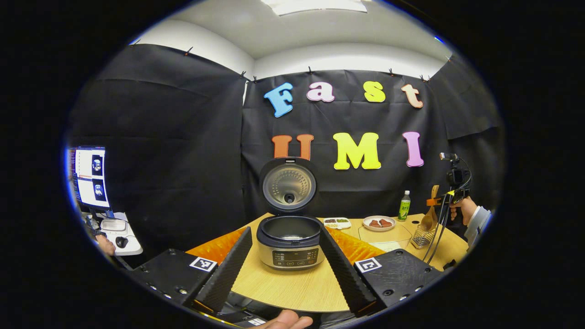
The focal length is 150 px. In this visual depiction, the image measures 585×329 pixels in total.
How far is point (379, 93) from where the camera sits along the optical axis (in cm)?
89.5

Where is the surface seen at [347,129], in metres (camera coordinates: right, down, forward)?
(0.415, -0.306, 0.999)

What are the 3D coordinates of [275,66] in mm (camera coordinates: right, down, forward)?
(-234, -1669, 1663)

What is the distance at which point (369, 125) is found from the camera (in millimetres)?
946

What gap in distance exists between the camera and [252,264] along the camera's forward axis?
1.201ft

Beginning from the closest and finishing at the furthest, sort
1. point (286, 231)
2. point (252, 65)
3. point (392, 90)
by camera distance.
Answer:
point (286, 231)
point (392, 90)
point (252, 65)

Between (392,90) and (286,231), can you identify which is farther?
(392,90)

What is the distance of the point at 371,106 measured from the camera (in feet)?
3.05

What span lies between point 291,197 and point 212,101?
96.6 cm

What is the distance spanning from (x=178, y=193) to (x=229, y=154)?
51.8 centimetres

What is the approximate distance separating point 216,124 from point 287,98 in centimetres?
62.4

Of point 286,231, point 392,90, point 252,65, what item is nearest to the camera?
point 286,231

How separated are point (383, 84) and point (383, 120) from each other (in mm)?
423

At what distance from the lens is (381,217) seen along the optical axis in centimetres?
69.9

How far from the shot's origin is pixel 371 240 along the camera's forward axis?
0.50 m

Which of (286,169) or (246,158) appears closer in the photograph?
(286,169)

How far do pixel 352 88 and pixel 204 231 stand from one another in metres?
1.70

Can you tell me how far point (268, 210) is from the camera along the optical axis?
0.53 m

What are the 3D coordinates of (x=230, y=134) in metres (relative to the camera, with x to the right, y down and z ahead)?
(-0.482, -0.276, 1.041)

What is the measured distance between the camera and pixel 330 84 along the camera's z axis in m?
1.02

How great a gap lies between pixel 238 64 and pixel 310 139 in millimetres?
1792

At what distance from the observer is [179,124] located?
2.224ft

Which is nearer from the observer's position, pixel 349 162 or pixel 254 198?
pixel 349 162
